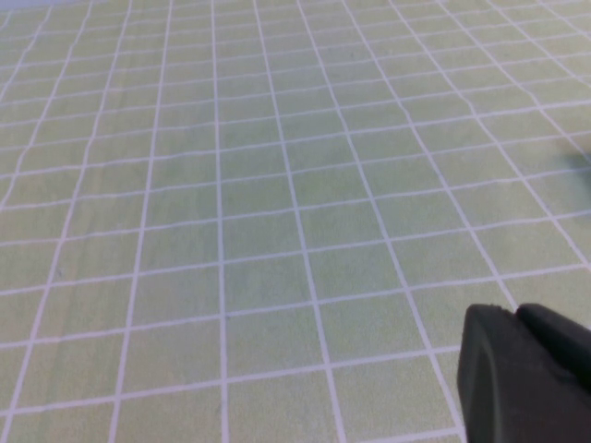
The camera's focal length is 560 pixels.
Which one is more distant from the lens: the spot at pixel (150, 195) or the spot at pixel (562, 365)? Checking the spot at pixel (150, 195) against the spot at pixel (562, 365), the farther from the camera turns out to be the spot at pixel (150, 195).
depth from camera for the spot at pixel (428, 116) From the viewpoint of this photo, the spot at pixel (428, 116) is 17.1 inches away.
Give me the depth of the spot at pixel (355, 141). The camera is separated from the spot at pixel (355, 141) by 16.4 inches.
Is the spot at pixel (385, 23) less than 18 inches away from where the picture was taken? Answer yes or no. no
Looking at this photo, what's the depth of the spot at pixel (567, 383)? The spot at pixel (567, 383) lies at roughly 3.3 inches from the camera.
